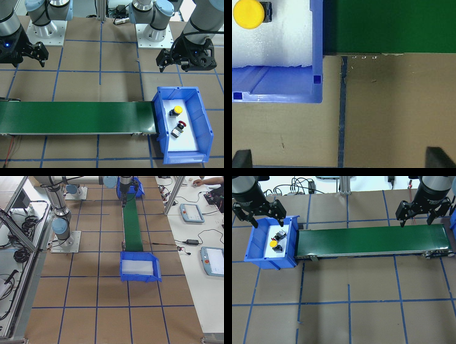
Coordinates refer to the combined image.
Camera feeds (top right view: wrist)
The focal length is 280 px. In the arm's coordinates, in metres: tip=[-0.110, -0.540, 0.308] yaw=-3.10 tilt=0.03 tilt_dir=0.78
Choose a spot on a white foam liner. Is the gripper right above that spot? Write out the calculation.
White foam liner: pixel (294, 38)
Where the gripper would land: (327, 63)
Offset right in the picture ≈ -0.049 m
Offset up in the picture ≈ 0.046 m
Picture right, in the arm's axes = (cos(yaw), sin(yaw)) = (cos(-3.10), sin(-3.10)) = (-0.999, -0.042)
Picture up, in the arm's axes = (-sin(yaw), cos(yaw)) = (0.042, -0.999)
Move = offset right × picture right + offset up × picture up = -0.049 × (-0.999, -0.042) + 0.046 × (0.042, -0.999) = (0.051, -0.044) m
Target = tip + move = (-0.110, -0.540) + (0.051, -0.044) = (-0.059, -0.584) m
Length of the move = √(0.051² + (-0.044)²) = 0.067 m
Lined up (within 0.02 m)? 0.067 ≥ 0.02, so no
